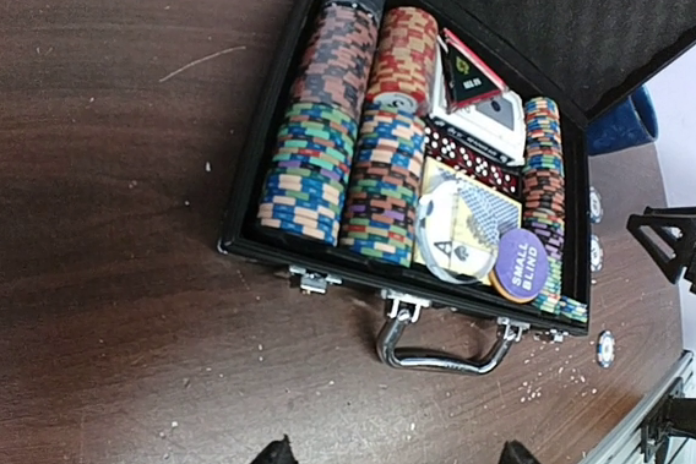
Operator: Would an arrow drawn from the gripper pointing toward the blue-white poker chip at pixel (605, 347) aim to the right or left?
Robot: Right.
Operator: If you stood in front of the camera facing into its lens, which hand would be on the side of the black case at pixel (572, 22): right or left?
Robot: Left.
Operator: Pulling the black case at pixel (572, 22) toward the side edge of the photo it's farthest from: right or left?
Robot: Left.
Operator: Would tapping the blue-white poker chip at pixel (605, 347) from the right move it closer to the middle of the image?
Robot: Yes.
